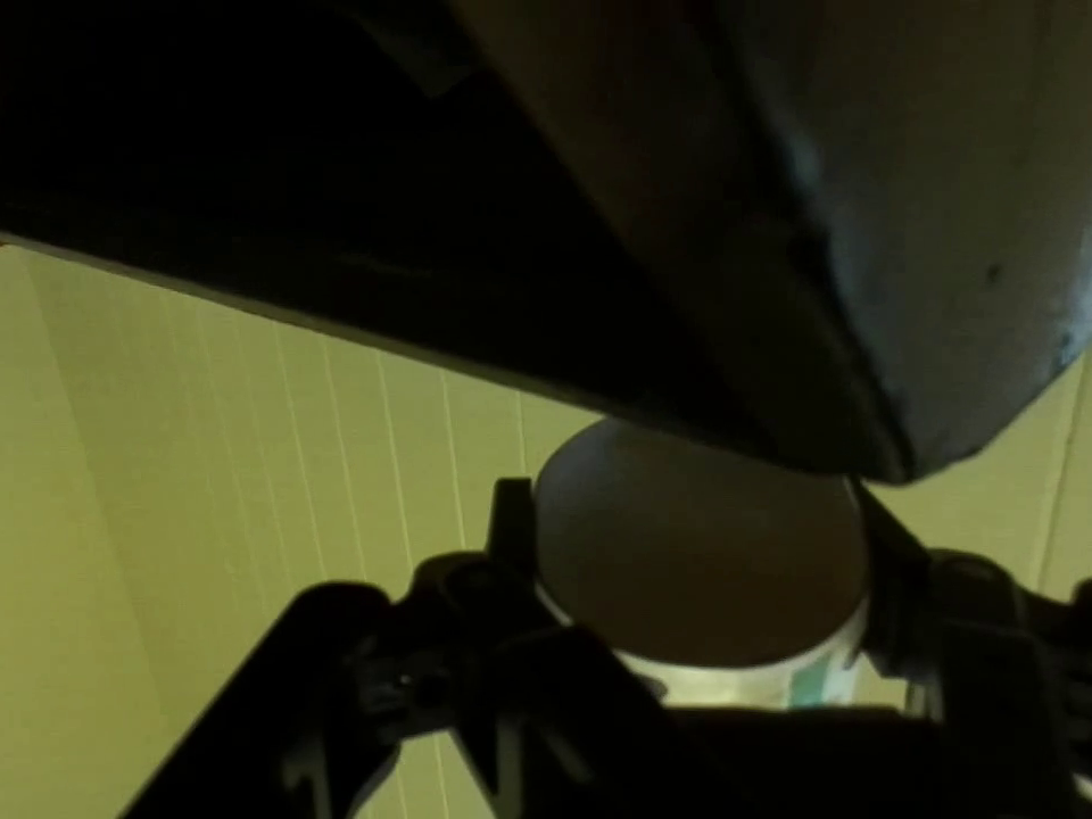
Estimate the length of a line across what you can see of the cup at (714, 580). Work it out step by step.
True span ≈ 5.4 cm
Edges: (536, 535), (864, 619)
Span in pixels = sqrt((864 - 536)^2 + (619 - 535)^2) = 339 px
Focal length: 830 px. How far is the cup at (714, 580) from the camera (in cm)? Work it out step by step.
Depth = focal length * true span / span in pixels = 830 * 5.4 / 339 = 13.2 cm
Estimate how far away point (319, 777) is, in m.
0.095
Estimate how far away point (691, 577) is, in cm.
13.6
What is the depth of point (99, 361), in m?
1.157
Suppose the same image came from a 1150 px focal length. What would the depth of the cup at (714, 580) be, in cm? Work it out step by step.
Depth = focal length * true span / span in pixels = 1150 * 5.4 / 339 = 18.3 cm
